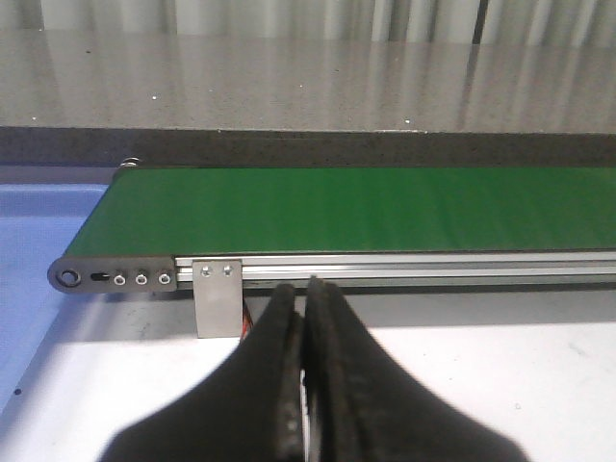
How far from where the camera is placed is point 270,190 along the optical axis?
41.7 cm

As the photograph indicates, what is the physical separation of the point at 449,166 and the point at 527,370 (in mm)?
246

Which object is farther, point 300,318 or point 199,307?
point 199,307

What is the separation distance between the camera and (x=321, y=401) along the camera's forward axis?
0.284 ft

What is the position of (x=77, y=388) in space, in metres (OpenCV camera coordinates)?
(-0.150, 0.116, 0.308)

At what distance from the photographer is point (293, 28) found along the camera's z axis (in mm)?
1079

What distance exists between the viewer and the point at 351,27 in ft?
3.560

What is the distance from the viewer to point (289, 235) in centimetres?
35.1

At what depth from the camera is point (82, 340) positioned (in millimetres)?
345

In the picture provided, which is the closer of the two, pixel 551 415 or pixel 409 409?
pixel 409 409

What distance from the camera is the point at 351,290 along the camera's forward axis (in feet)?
1.335

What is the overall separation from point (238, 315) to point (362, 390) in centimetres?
28.3

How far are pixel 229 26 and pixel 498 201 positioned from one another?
33.14 inches

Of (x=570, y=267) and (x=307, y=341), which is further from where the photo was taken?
(x=570, y=267)

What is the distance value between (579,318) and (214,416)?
402mm

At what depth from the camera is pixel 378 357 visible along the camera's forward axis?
0.270 ft

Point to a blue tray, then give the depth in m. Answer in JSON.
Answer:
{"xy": [43, 232], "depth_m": 0.471}

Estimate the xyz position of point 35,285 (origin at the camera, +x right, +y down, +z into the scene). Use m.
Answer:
(-0.228, 0.063, 0.397)
